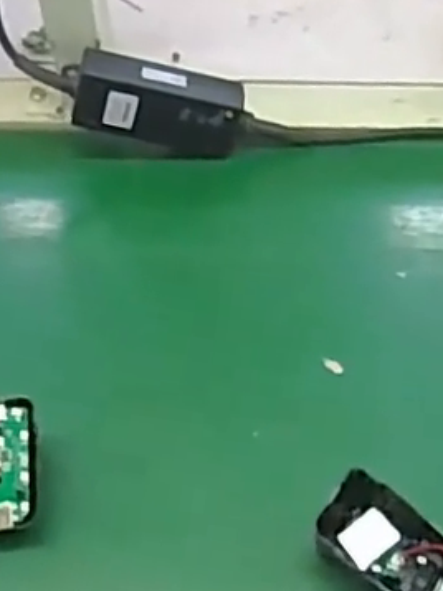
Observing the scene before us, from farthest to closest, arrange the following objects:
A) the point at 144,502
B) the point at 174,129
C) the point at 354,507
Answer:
the point at 144,502, the point at 174,129, the point at 354,507

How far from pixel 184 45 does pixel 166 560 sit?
0.413 meters

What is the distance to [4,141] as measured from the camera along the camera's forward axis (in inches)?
27.53

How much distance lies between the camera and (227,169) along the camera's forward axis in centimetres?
73.7

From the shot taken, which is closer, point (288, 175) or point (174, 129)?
point (174, 129)

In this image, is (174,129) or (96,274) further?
(96,274)

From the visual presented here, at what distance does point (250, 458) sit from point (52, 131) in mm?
295

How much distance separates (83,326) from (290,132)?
218 millimetres

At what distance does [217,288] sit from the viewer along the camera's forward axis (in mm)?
737

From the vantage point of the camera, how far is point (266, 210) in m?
0.737

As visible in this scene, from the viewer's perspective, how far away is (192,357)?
2.407 feet

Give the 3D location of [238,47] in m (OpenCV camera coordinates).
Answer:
(0.015, -0.209, 0.764)

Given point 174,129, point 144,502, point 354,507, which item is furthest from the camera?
point 144,502

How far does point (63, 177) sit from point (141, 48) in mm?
135

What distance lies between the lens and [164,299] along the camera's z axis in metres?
0.734

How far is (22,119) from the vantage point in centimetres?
70.4

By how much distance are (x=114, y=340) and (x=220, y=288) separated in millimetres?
93

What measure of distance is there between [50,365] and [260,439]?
172 mm

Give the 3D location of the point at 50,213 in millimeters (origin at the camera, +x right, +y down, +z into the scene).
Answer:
(-131, -63, 709)

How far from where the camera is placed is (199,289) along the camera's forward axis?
0.737 meters

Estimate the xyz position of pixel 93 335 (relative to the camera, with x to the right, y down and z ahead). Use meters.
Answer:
(-0.099, 0.031, 0.721)

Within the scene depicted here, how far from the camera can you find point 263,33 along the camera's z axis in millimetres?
770
